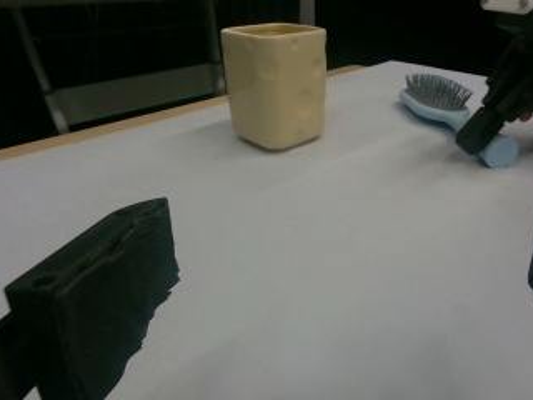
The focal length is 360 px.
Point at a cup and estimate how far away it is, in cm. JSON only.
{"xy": [272, 52], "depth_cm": 31.9}
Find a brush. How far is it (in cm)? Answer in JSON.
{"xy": [433, 95], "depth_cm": 45.1}
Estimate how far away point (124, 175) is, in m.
0.335
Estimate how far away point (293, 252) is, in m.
0.241
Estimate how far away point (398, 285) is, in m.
0.216
